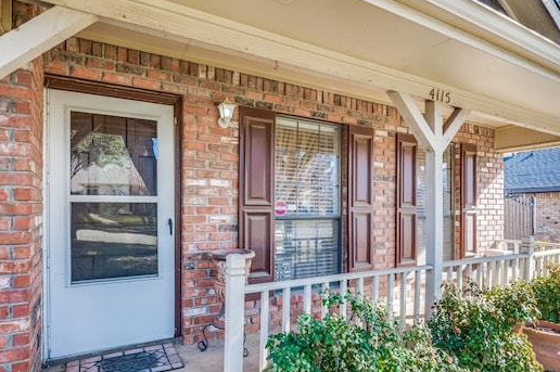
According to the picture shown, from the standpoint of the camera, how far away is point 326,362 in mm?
1859

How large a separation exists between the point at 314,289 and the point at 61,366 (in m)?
2.27

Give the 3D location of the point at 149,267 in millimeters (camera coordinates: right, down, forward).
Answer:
(-1087, 677, 2865)

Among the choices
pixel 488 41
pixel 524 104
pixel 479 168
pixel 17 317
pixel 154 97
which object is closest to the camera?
pixel 17 317

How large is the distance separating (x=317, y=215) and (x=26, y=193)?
263 cm

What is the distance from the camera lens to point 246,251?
3.04 m

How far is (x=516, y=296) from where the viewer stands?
2617mm

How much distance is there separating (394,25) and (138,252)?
245 centimetres

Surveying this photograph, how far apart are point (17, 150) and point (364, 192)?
3164 mm

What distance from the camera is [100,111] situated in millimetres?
2690

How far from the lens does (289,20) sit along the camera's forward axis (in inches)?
79.8

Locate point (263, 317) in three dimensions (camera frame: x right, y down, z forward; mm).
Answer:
(-104, 801, 2128)

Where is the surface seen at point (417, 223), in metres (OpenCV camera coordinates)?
(1.74, 0.49, 4.56)

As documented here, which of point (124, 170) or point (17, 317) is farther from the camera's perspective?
point (124, 170)

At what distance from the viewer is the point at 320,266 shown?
3.82 m

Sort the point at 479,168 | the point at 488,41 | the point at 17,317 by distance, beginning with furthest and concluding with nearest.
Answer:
the point at 479,168
the point at 488,41
the point at 17,317

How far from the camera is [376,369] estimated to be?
1768 millimetres

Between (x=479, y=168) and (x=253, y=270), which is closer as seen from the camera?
(x=253, y=270)

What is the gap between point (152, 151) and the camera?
2898 mm

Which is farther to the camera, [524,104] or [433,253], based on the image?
[524,104]

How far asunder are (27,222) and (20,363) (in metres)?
0.77

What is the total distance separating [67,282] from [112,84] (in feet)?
5.04

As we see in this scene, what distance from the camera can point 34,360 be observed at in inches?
82.8
